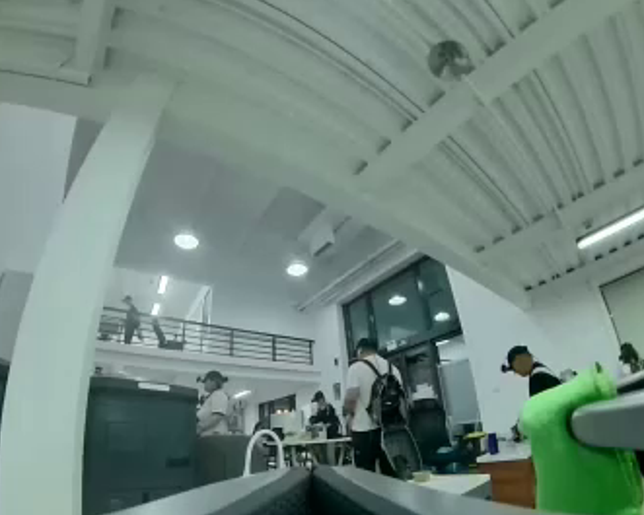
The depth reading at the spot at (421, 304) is 6.05 m.
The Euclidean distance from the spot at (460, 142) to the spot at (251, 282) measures 6.12 m.
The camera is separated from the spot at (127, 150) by 1.09 m.
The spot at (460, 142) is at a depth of 2.06 m.
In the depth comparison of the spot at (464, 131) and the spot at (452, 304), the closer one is the spot at (464, 131).
